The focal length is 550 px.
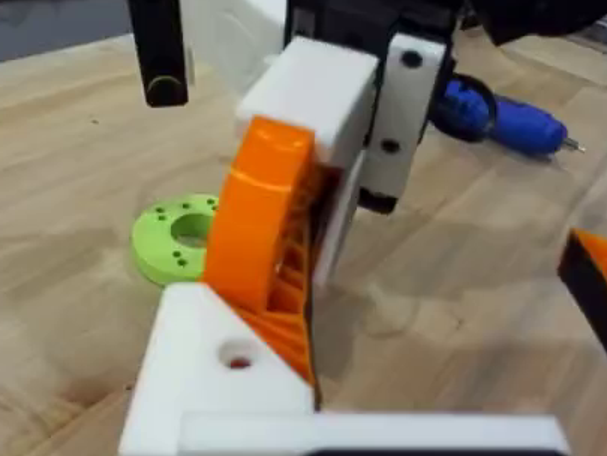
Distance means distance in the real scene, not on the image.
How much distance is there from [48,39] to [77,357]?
141.9 cm

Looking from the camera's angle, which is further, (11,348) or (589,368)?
(589,368)

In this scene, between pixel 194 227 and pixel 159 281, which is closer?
pixel 159 281

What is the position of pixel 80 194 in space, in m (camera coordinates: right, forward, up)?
(-0.176, 0.433, 0.027)

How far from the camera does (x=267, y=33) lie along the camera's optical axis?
23.3 cm

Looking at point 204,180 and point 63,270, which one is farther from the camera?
point 204,180

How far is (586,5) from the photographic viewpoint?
24.6cm

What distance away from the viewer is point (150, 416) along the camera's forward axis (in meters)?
0.11

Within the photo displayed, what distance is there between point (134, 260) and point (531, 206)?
357 mm

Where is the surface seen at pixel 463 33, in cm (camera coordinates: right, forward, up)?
(25.7, 86.7, 31.1)

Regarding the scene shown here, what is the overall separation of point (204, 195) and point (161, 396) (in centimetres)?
32.0

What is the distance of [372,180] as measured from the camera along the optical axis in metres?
0.23

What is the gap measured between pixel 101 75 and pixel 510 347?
488 millimetres

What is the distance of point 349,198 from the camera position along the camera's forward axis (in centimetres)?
20.3

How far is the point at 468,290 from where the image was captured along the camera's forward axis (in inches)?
16.14

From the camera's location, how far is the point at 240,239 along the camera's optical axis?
0.13m

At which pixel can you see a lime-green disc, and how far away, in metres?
(179, 234), 0.400 metres

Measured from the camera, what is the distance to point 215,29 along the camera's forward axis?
264 millimetres
